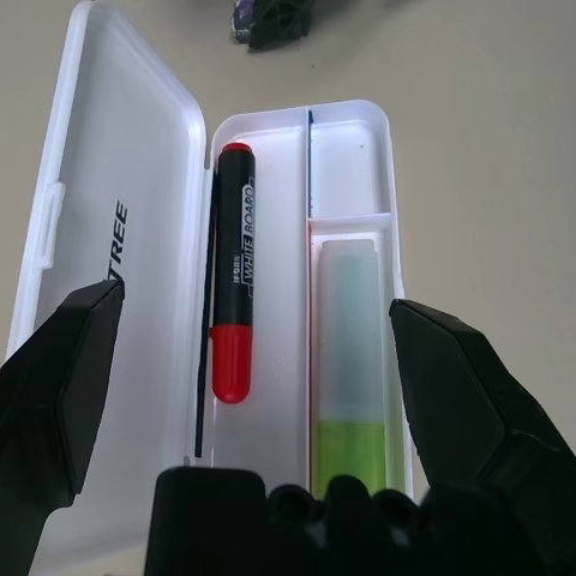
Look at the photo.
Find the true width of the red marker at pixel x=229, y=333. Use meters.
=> Roughly 0.017 meters.
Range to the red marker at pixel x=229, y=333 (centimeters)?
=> Its depth is about 20.6 centimeters.
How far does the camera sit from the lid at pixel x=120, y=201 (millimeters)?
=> Roughly 187 millimeters.
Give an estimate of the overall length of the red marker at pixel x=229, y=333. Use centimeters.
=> I'd say 12.5 centimeters.
